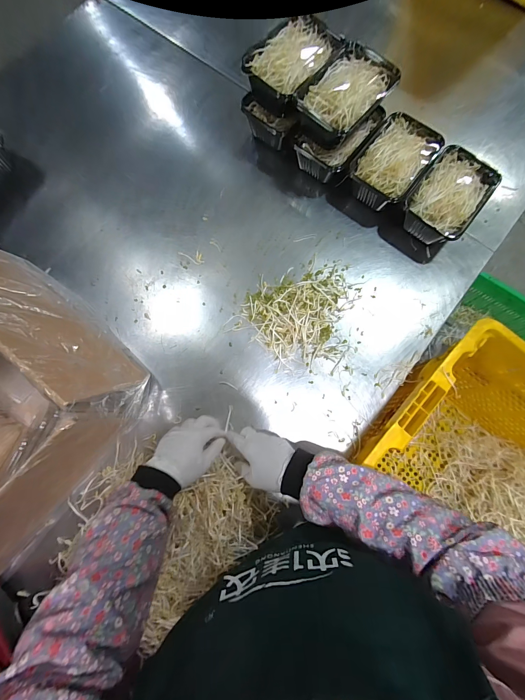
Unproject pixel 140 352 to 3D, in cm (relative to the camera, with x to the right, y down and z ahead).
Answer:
(-22.7, 0.5, 57.6)

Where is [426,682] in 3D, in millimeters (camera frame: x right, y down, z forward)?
(100, 204, 189)

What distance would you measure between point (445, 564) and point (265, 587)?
0.575 feet

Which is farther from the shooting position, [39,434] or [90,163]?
[90,163]

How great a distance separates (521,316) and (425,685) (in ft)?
4.517

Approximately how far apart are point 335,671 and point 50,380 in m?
0.385

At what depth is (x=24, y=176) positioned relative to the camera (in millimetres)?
661

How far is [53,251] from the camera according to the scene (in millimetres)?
620

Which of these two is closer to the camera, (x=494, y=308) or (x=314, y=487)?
(x=314, y=487)

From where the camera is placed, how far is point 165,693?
22.3 centimetres

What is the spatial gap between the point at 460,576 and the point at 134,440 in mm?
481

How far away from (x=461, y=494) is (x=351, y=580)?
0.560 metres

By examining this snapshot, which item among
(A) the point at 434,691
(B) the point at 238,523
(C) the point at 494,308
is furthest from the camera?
(C) the point at 494,308

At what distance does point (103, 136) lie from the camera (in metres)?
0.676

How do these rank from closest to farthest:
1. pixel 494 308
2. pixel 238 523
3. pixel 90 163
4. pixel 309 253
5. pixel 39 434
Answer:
pixel 39 434, pixel 238 523, pixel 309 253, pixel 90 163, pixel 494 308

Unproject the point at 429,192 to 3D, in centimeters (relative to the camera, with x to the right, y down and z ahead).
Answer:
(30.9, -29.0, 57.0)

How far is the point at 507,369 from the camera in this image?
21.78 inches

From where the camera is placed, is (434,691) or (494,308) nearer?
(434,691)

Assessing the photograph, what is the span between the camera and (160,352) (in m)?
0.579

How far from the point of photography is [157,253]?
0.617 metres

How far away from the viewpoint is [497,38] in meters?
0.764

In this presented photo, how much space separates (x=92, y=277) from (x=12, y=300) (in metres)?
0.186

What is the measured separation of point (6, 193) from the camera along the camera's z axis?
25.91 inches
